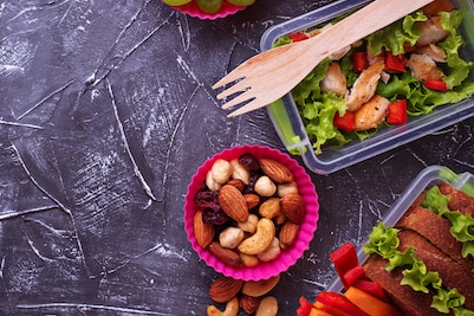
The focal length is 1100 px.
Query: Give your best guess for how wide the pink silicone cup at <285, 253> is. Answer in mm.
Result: 71 mm.
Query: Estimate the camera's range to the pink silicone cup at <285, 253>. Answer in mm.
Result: 581 mm.
